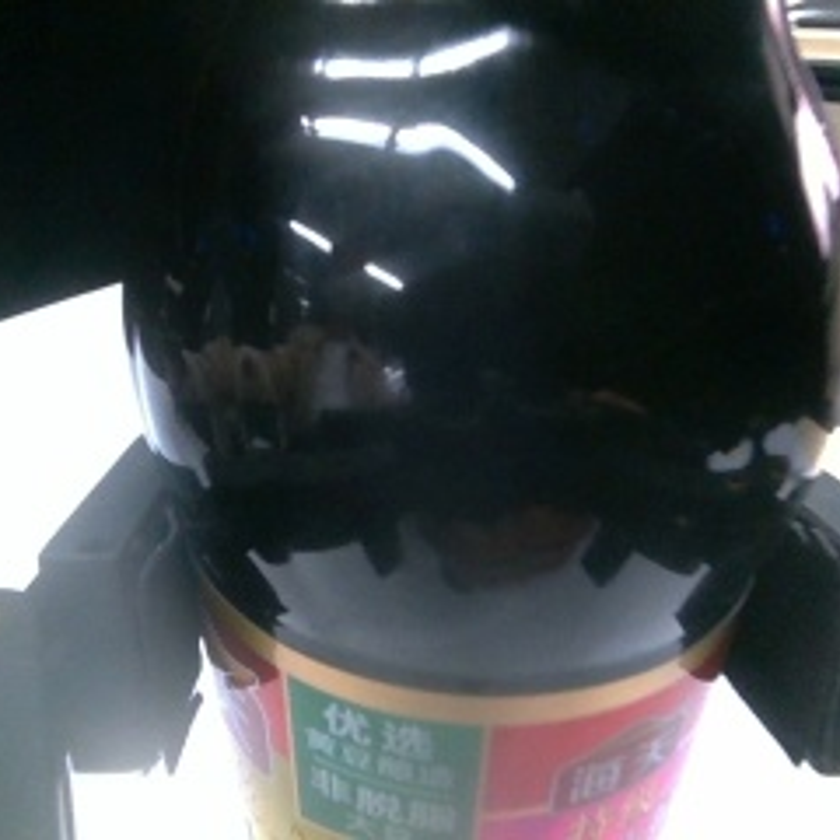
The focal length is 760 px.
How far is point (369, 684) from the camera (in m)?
0.062
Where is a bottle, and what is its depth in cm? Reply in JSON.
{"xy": [491, 309], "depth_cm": 4.6}
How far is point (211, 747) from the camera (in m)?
0.207
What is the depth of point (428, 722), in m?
0.063
